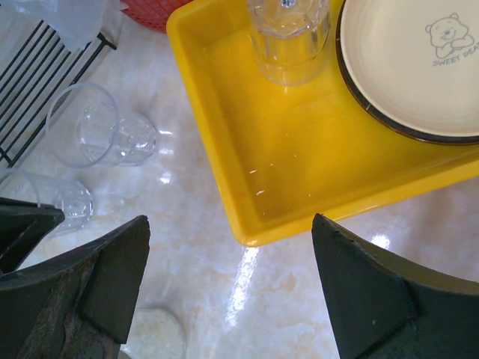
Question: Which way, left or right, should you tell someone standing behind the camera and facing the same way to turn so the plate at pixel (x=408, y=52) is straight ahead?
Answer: right

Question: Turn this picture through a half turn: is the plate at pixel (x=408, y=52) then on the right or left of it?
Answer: left

